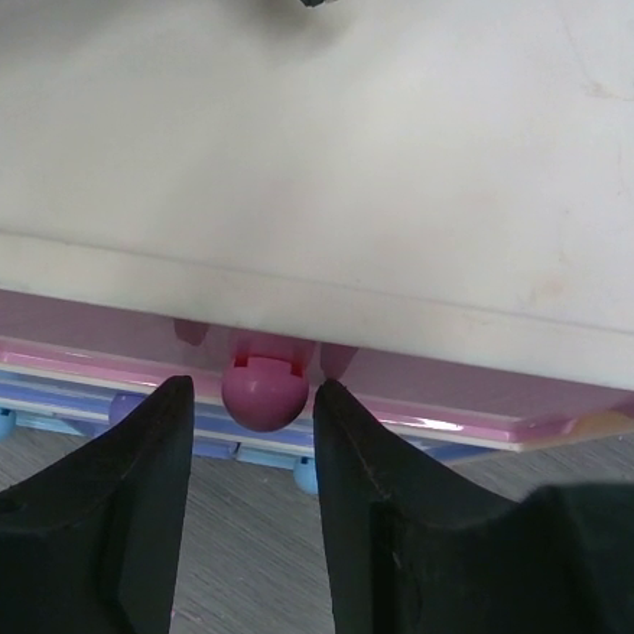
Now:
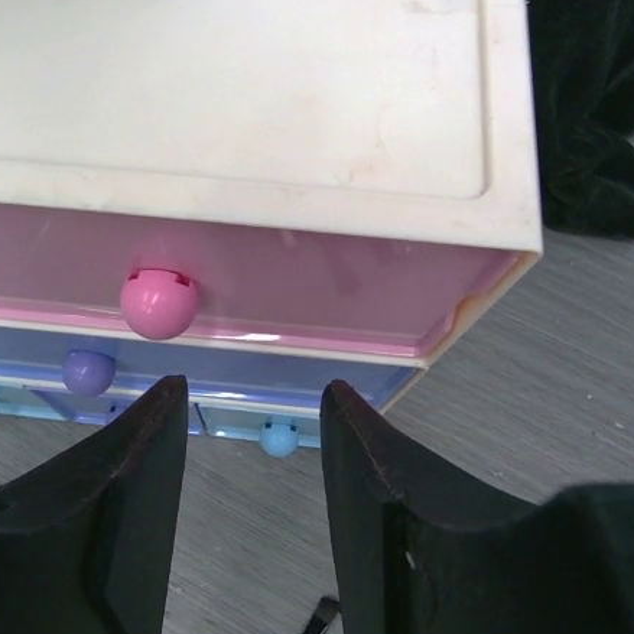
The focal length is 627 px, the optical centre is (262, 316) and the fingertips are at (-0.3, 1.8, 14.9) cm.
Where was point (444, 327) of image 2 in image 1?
[562, 428]
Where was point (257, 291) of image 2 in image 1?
[371, 375]
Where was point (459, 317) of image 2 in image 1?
[587, 425]
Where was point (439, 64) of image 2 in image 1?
[625, 162]
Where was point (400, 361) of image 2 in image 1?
[493, 444]
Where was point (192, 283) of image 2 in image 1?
[305, 371]
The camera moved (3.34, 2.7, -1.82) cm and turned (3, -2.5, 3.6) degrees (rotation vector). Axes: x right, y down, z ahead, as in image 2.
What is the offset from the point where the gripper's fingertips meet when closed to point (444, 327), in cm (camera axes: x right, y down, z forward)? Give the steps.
Same point in image 1: (562, 428)
Lens distortion: small
Without the rotation = (562, 428) rotated by (-3, 2.5, -3.6) degrees = (607, 444)
Shift in x = 607 - 444 = 163 px
Pixels from centre = 607 - 262 = 345 px
Depth = (focal length * move right - pixels from centre * move ahead) / shift = (627 * 3.34 - 345 * (-1.82)) / 163 = (2094.18 - (-627.9)) / 163 = 2722.08 / 163 = 16.7 cm
Right of the camera = (x - centre x) * depth / focal length = (444 - 262) * 16.7 / 627 = 4.8 cm
Down from the camera = (y - centre y) * depth / focal length = (327 - 316) * 16.7 / 627 = 0.3 cm
From the fingertips = (right, down, depth) - fingertips = (4.8, 0.3, 16.7) - (-0.3, 1.8, 14.9) = (5.1, -1.5, 1.8) cm
Between the fingers? no
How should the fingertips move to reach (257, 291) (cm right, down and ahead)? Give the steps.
Same point in image 1: (371, 375)
Lens distortion: small
Without the rotation = (371, 375) rotated by (-3, 2.5, -3.6) degrees = (405, 401)
Shift in x = 405 - 257 = 148 px
Pixels from centre = 405 - 262 = 143 px
Depth = (focal length * move right - pixels from centre * move ahead) / shift = (627 * 3.34 - 143 * (-1.82)) / 148 = (2094.18 - (-260.26)) / 148 = 2354.44 / 148 = 15.9 cm
Right of the camera = (x - centre x) * depth / focal length = (257 - 262) * 15.9 / 627 = -0.1 cm
Down from the camera = (y - centre y) * depth / focal length = (291 - 316) * 15.9 / 627 = -0.6 cm
From the fingertips = (right, down, depth) - fingertips = (-0.1, -0.6, 15.9) - (-0.3, 1.8, 14.9) = (0.2, -2.4, 1.0) cm
Between the fingers? no
